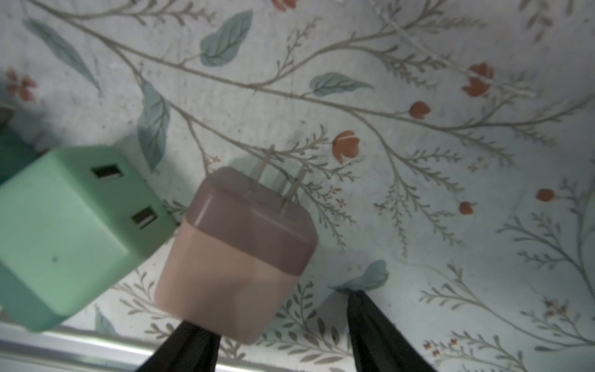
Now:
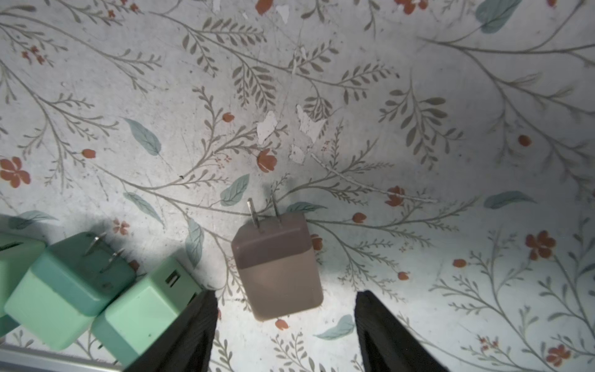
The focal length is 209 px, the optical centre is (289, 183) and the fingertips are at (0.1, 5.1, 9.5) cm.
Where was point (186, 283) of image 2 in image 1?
[134, 189]
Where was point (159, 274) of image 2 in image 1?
[79, 155]
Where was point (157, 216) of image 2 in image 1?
[88, 72]
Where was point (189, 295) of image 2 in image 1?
[138, 207]
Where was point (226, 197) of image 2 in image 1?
[210, 49]
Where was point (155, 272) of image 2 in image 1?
[69, 149]
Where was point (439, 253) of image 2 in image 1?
[522, 178]
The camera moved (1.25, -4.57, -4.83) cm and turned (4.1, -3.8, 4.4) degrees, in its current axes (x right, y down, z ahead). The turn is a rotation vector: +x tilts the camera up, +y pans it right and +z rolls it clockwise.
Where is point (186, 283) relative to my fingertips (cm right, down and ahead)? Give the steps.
In image 1: (134, 189)
Lens distortion: small, but non-square pixels can throw off triangulation
Depth ≈ 12.7 cm
Right of the camera ≈ -6.3 cm
Down from the camera ≈ 5.7 cm
From the fingertips = (right, down, depth) − fingertips = (-6.3, 5.7, 12.7) − (0.1, 5.1, 9.5) = (-6.4, 0.6, 3.2) cm
Between the fingers? no
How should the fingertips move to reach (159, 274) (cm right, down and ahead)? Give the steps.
In image 1: (79, 155)
Lens distortion: small, but non-square pixels can throw off triangulation
Depth ≈ 11.6 cm
Right of the camera ≈ -7.3 cm
Down from the camera ≈ 4.7 cm
From the fingertips = (right, down, depth) − fingertips = (-7.3, 4.7, 11.6) − (0.1, 5.1, 9.5) = (-7.4, -0.4, 2.1) cm
Between the fingers? no
